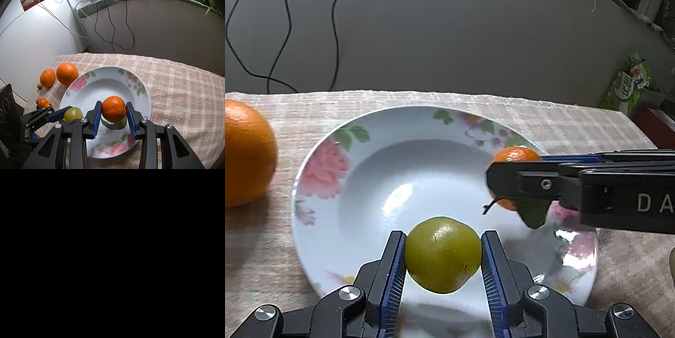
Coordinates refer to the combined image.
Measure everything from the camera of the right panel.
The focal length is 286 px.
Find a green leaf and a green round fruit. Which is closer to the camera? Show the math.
Green leaf: pixel (533, 214), depth ≈ 15.5 cm
Green round fruit: pixel (443, 254), depth ≈ 10.5 cm
Comparison: 10.5 < 15.5
Closer to the camera: green round fruit
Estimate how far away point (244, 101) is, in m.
0.229
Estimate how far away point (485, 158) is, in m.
0.212
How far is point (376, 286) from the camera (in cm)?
8.3
